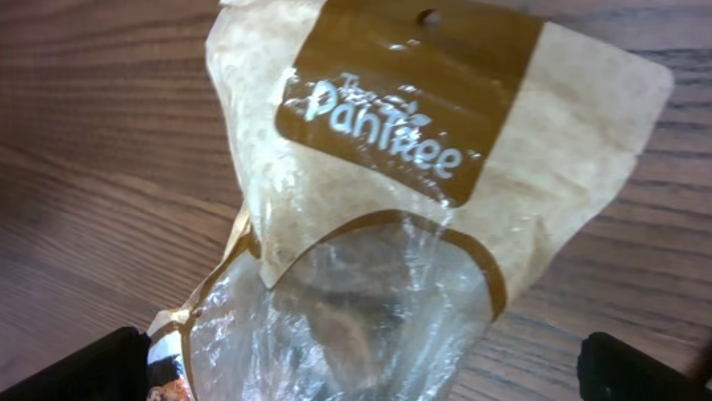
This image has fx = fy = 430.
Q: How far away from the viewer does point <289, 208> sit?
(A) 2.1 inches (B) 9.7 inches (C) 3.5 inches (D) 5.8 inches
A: (D) 5.8 inches
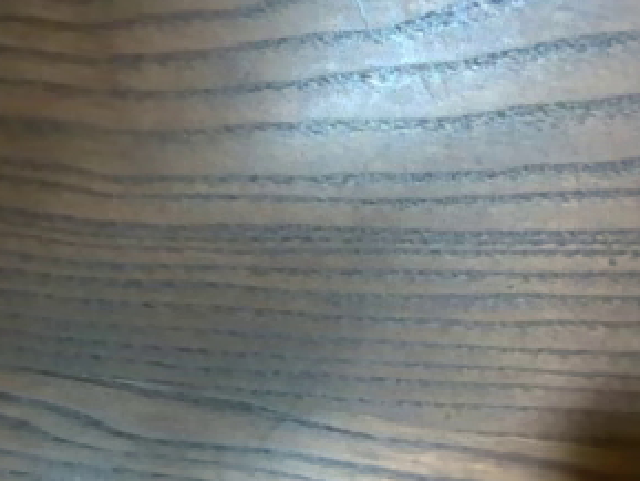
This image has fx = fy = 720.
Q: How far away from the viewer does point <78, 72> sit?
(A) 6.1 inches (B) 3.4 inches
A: (A) 6.1 inches
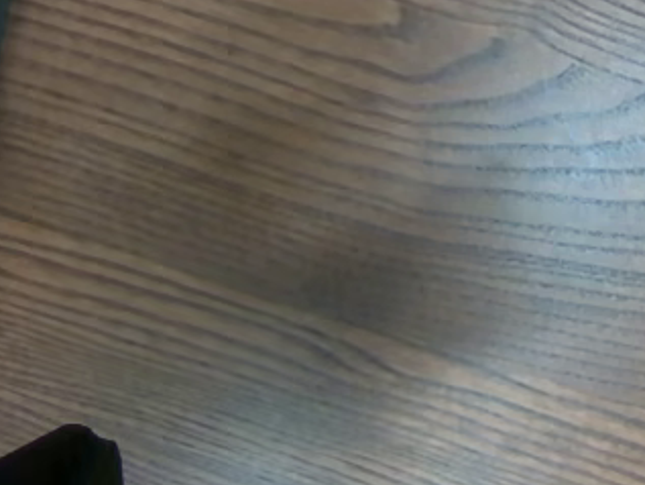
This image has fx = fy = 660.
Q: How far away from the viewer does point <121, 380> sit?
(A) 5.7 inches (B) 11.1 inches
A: (B) 11.1 inches
